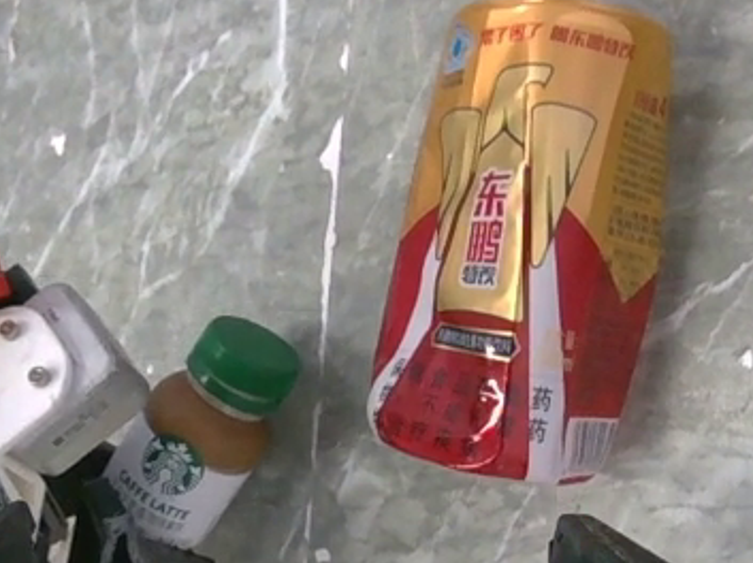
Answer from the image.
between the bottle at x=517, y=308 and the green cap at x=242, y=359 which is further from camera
The green cap, I'd say.

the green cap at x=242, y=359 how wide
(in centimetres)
Somewhere near 4.0 centimetres.

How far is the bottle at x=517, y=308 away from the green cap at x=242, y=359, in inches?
My estimate is 4.9 inches.

